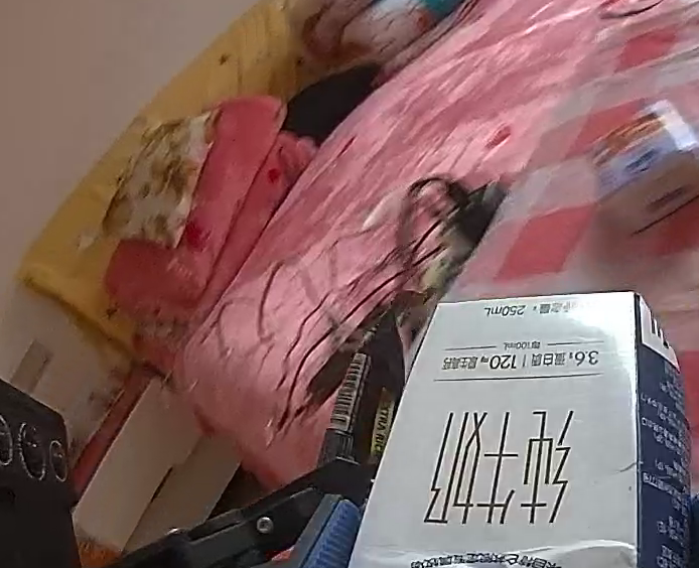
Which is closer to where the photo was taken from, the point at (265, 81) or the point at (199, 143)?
Looks like the point at (199, 143).
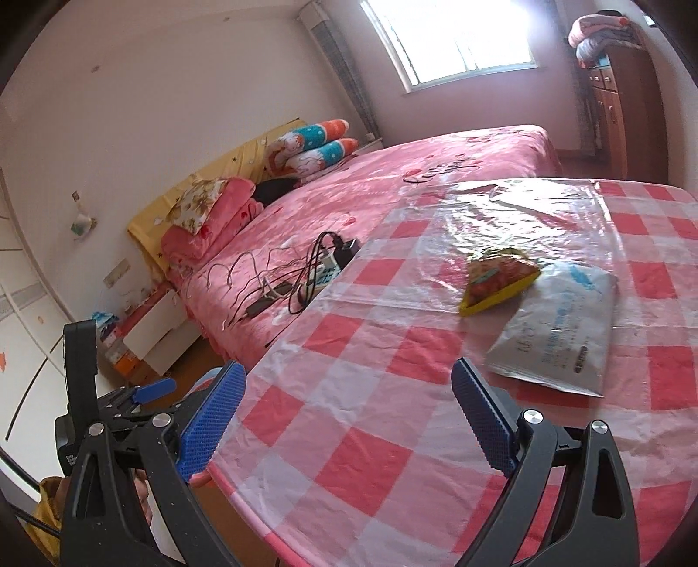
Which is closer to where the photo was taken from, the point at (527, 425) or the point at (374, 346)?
Looks like the point at (527, 425).
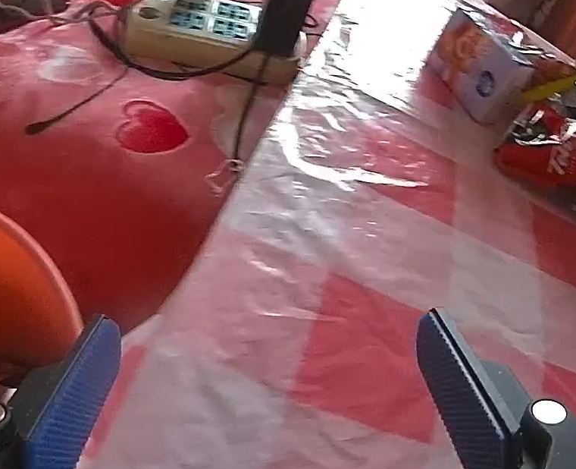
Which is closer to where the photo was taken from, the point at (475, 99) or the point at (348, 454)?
Looks like the point at (348, 454).
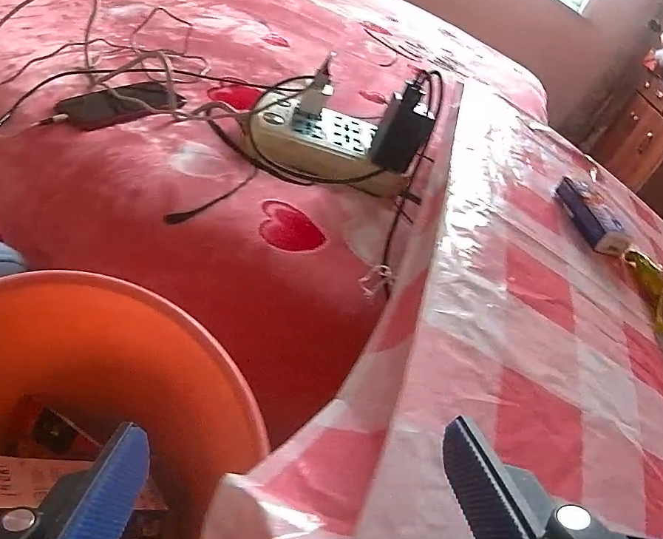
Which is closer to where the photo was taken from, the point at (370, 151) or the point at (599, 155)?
Looks like the point at (370, 151).
